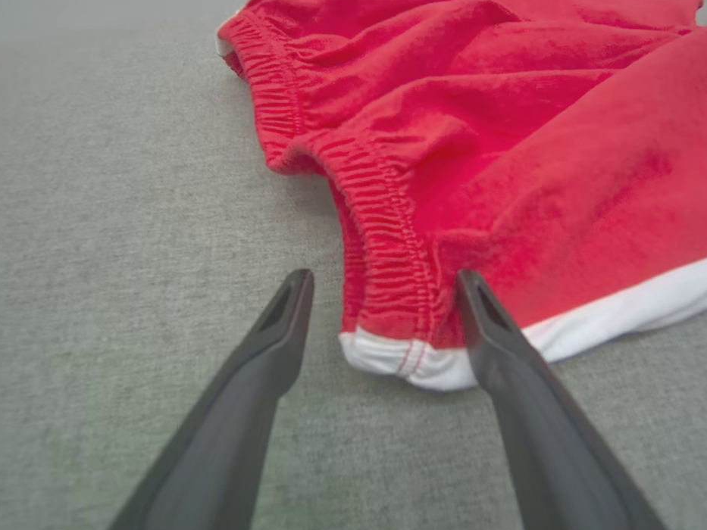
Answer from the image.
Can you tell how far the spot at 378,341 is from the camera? 10 cm
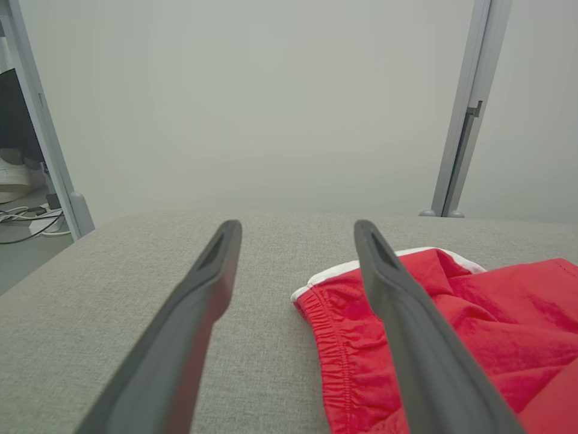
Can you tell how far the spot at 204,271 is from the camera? 8 cm
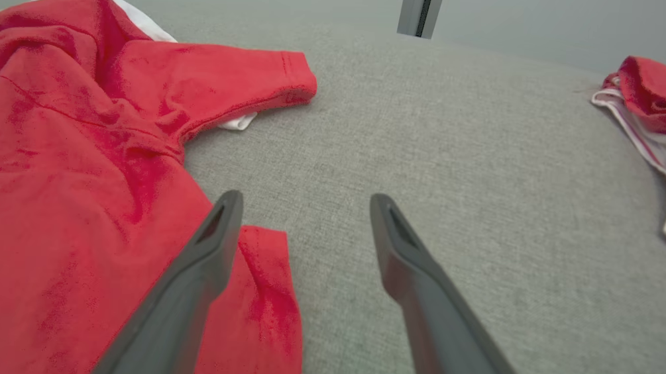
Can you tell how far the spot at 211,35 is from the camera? 30 cm
